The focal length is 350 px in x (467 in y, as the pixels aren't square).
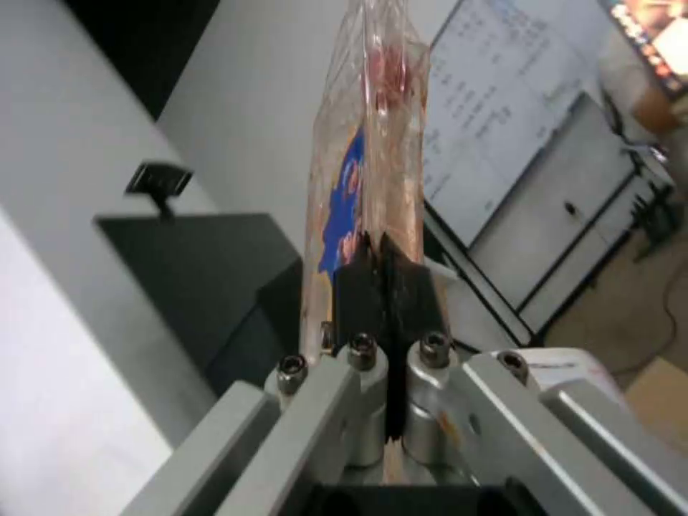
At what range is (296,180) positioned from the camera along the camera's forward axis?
2758mm

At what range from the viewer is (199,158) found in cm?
286.7

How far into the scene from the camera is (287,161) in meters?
2.753

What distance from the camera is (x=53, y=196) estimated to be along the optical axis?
1.000 metres

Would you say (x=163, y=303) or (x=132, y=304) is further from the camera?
(x=132, y=304)

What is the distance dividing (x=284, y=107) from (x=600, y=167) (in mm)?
2435

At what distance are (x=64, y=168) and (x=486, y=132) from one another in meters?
2.487

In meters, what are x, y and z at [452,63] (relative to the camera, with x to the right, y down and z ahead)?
(0.787, -1.083, 2.569)

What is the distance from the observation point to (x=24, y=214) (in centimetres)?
90.8

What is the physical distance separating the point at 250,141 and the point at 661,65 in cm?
246.6

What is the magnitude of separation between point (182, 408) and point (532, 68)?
8.941ft

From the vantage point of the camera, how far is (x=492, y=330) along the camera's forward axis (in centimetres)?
286.3

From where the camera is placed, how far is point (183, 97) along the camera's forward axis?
9.249ft

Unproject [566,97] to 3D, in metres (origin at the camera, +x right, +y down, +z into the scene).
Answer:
(1.571, -0.866, 2.472)

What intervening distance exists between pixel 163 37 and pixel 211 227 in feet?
7.536

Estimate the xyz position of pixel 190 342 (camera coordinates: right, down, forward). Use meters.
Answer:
(-0.336, 0.136, 0.753)

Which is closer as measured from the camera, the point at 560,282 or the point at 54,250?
the point at 54,250

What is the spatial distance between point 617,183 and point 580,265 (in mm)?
528

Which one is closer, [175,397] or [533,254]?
[175,397]

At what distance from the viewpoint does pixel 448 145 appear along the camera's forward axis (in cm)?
264.0

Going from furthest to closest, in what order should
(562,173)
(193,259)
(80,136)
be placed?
(562,173) → (80,136) → (193,259)

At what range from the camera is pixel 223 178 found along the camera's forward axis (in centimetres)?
285.2

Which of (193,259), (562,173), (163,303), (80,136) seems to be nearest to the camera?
(163,303)
